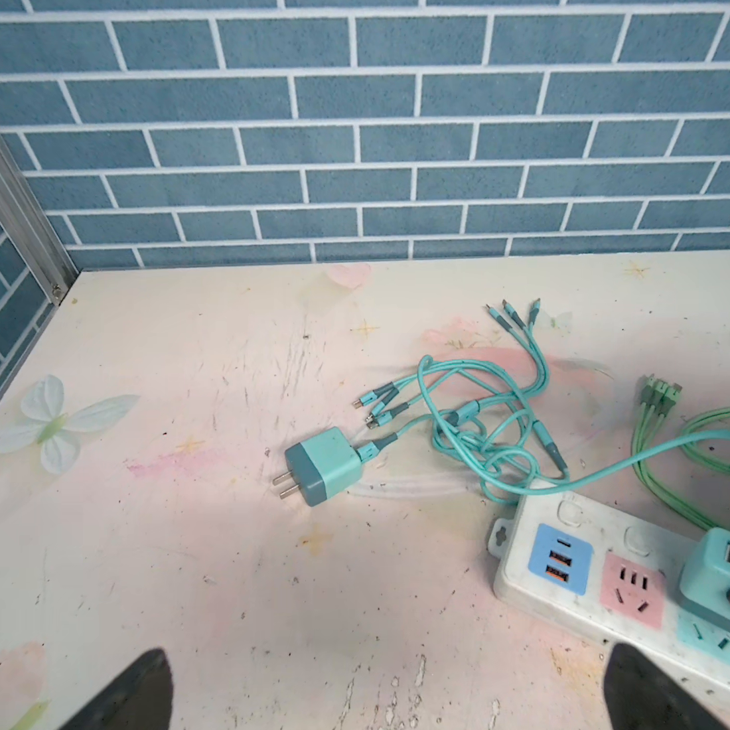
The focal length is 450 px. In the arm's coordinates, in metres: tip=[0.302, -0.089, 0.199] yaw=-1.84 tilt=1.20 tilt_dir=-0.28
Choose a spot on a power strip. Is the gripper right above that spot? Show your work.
Power strip: pixel (589, 565)
Going straight down, the gripper lands: below the image
Gap right in the image ≈ 0.129 m
Gap up in the image ≈ 0.086 m
Image right, in the arm's axes = (cos(yaw), sin(yaw)) = (cos(-1.84), sin(-1.84)) = (-0.266, -0.964)
Image up, in the arm's axes = (-sin(yaw), cos(yaw)) = (0.964, -0.266)
Move = gap right × image right + gap up × image up = 0.129 × (-0.266, -0.964) + 0.086 × (0.964, -0.266) = (0.049, -0.147) m
New position = tip + move = (0.302, -0.089) + (0.049, -0.147) = (0.351, -0.236) m
Distance to move = √(0.049² + (-0.147)²) = 0.155 m
Lined up (within 0.02 m)? 0.155 ≥ 0.02, so no
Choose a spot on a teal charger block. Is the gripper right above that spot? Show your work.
Teal charger block: pixel (727, 562)
Going straight down, the gripper lands: below the image
Gap right in the image ≈ 0.163 m
Gap up in the image ≈ 0.063 m
Image right, in the arm's axes = (cos(yaw), sin(yaw)) = (cos(-1.84), sin(-1.84)) = (-0.266, -0.964)
Image up, in the arm's axes = (-sin(yaw), cos(yaw)) = (0.964, -0.266)
Move = gap right × image right + gap up × image up = 0.163 × (-0.266, -0.964) + 0.063 × (0.964, -0.266) = (0.017, -0.174) m
New position = tip + move = (0.302, -0.089) + (0.017, -0.174) = (0.319, -0.263) m
Distance to move = √(0.017² + (-0.174)²) = 0.175 m
Lined up (within 0.02 m)? 0.175 ≥ 0.02, so no
